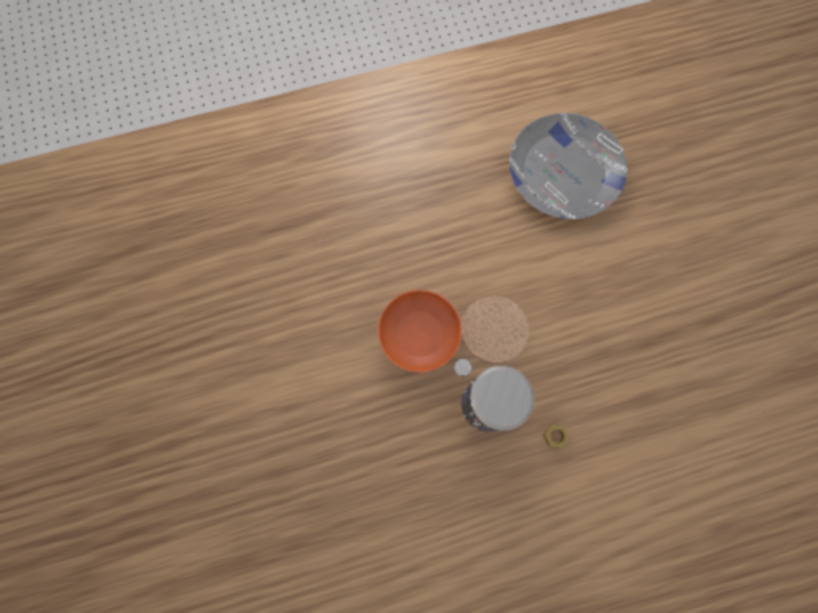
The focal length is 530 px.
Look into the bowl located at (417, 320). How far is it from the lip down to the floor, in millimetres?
25 millimeters
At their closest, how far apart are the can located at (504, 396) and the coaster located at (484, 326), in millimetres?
21 millimeters
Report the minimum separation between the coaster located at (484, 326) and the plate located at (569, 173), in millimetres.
126 millimeters
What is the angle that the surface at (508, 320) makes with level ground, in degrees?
0 degrees
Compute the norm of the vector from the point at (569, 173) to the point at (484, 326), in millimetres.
251 millimeters
